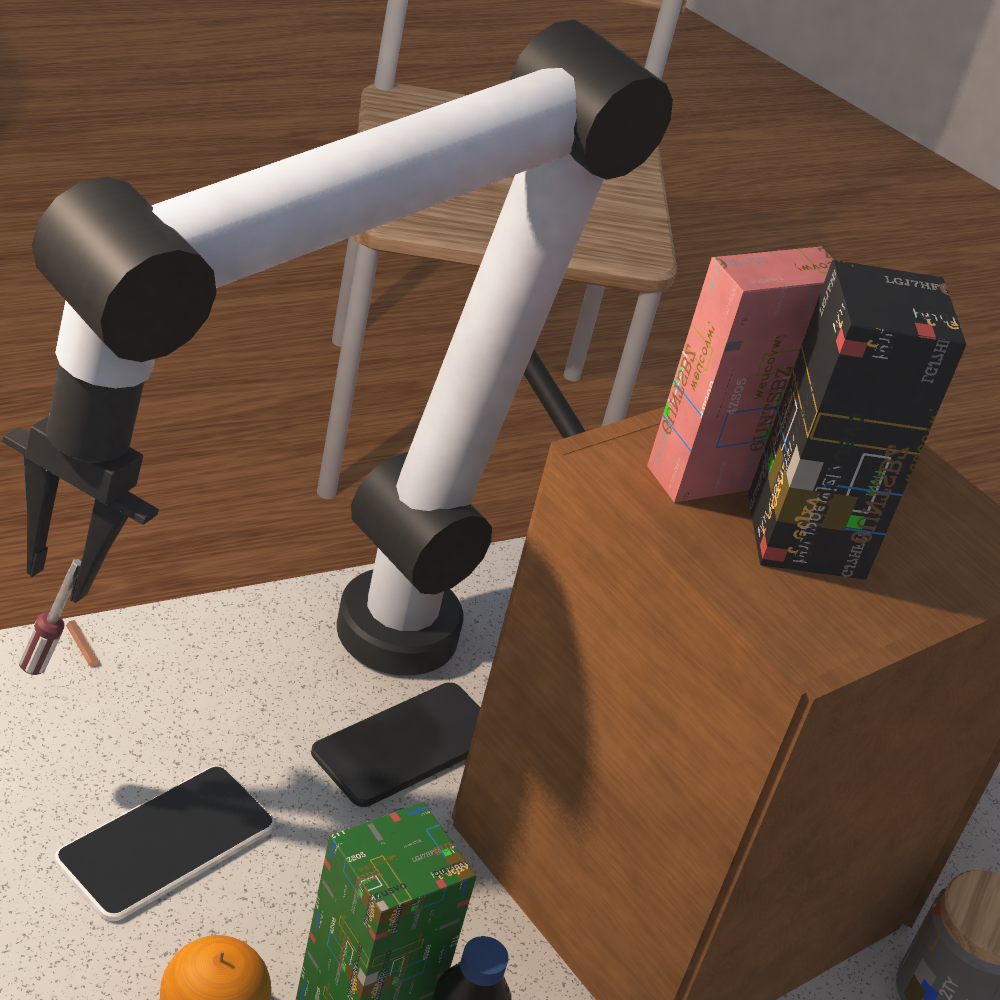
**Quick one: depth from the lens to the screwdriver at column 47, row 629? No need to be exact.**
Close to 136 centimetres.

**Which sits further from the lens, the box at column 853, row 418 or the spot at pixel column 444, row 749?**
The more distant is the spot at pixel column 444, row 749.

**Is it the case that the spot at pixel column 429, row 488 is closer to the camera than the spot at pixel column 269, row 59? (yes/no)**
Yes

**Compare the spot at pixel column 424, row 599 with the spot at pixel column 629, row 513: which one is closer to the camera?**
Looks like the spot at pixel column 629, row 513.

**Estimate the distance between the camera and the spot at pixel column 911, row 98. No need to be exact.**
I'd say 395 centimetres.

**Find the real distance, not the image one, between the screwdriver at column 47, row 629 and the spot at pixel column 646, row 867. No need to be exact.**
About 46 centimetres apart.

